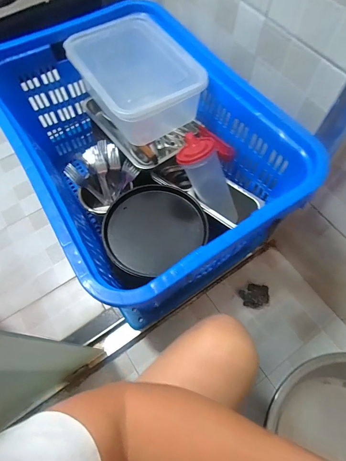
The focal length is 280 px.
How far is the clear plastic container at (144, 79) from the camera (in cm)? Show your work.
Opposite edges: (102, 24), (179, 127)
Actual size ≈ 31.5 cm
Size in pixels = sqrt((179 - 102)^2 + (127 - 24)^2) = 129 px
Depth = focal length * actual size / size in pixels = 280 * 31.5 / 129 = 68.4 cm
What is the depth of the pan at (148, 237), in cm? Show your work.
Opposite edges: (109, 259), (195, 200)
Actual size ≈ 23.9 cm
Size in pixels = sqrt((195 - 109)^2 + (259 - 200)^2) = 104 px
Depth = focal length * actual size / size in pixels = 280 * 23.9 / 104 = 64.3 cm
